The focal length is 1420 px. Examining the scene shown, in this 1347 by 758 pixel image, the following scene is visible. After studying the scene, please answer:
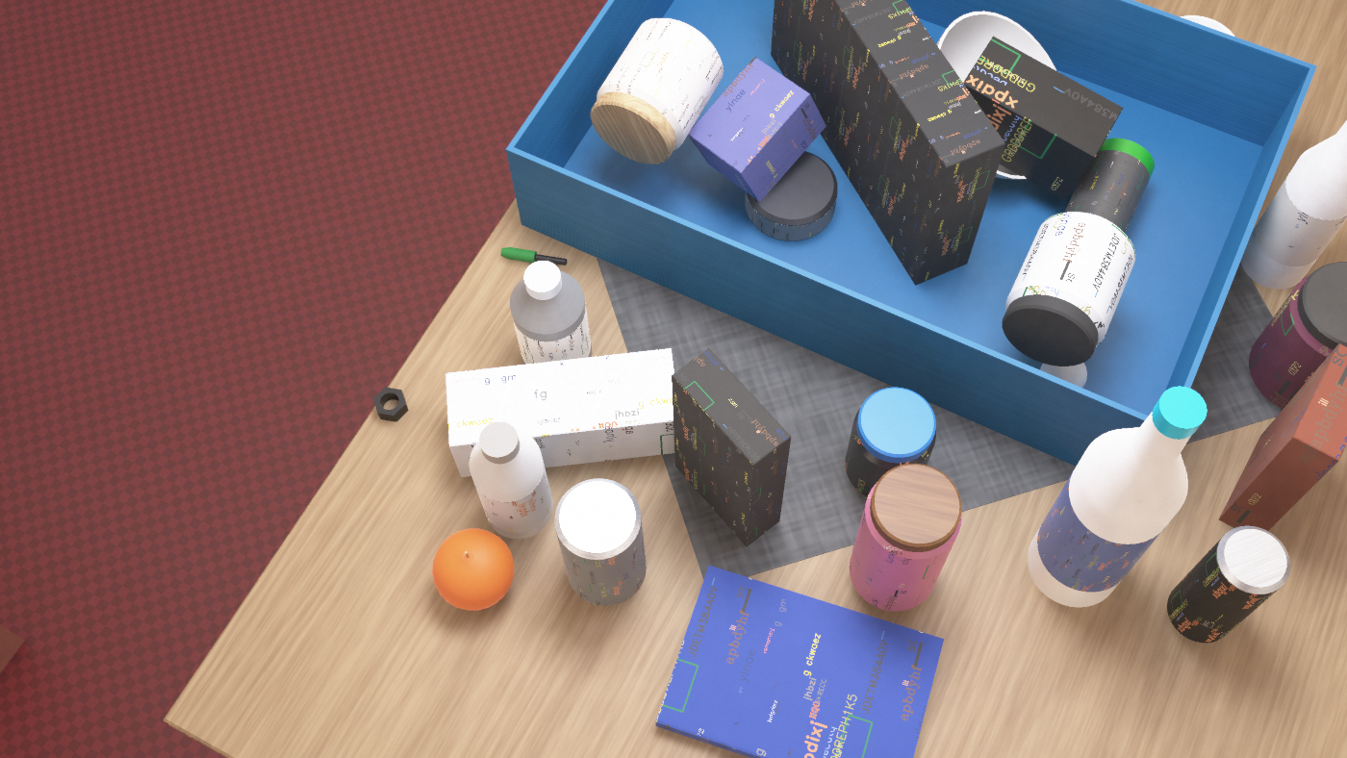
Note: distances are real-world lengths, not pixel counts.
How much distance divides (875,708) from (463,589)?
1.108ft

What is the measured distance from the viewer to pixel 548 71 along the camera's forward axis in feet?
7.598

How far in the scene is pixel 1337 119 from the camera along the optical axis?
1.378m

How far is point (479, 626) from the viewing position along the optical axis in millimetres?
1164

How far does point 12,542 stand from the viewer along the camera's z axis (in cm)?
196.4

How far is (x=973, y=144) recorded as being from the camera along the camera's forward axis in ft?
3.745

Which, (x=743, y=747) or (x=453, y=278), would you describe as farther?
(x=453, y=278)

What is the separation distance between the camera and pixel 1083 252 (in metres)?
1.156

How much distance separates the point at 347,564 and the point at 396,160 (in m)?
1.176

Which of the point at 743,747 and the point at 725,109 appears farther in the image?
the point at 725,109

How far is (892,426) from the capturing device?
1134 mm

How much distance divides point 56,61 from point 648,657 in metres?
1.729

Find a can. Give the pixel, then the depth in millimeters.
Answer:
(1228,584), 1039 millimeters

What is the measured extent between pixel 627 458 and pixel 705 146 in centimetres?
28.7

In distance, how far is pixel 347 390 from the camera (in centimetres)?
206.1

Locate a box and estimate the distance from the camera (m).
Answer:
(728, 446), 1.057 m

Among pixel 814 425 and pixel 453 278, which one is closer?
pixel 814 425

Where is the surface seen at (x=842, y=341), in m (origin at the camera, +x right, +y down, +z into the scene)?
(0.147, -0.032, 1.232)

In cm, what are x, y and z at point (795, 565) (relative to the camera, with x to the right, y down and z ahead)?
(10.2, 15.5, 118.3)
